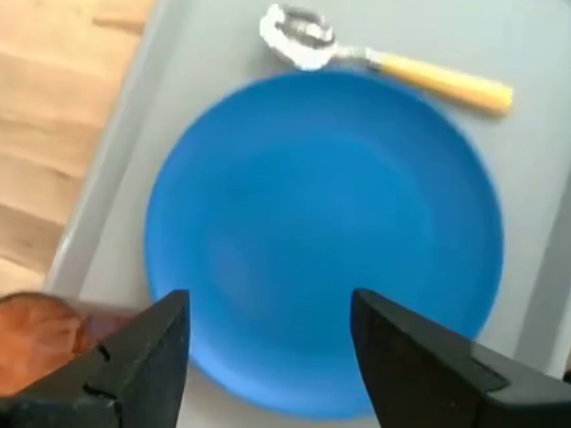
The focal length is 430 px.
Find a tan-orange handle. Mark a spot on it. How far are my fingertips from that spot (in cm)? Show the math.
Where the fingertips would meet: pixel (275, 305), depth ≈ 10.9 cm
Tan-orange handle: pixel (484, 93), depth ≈ 30.8 cm
Forward = object depth - fingertip depth = 30.8 - 10.9 = 19.9 cm
Right of the fingertips ≈ 17.0 cm
Down from the fingertips ≈ -11.9 cm
Distance = √(forward² + right² + down²) = √(19.9² + 17.0² + (-11.9)²) = 28.8 cm
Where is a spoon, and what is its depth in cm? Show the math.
Location: (296, 32)
Edge pixels: (260, 23), (501, 114)
Apparent span = √((501 - 260)² + (114 - 23)²) = 258 px
Actual span ≈ 19.0 cm
Depth = focal length · actual span / apparent span = 430 · 19.0 / 258 = 31.7 cm
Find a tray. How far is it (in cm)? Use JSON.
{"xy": [558, 44], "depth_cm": 31.3}
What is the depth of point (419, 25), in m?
0.333
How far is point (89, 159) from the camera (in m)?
0.368
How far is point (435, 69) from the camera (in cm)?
31.6
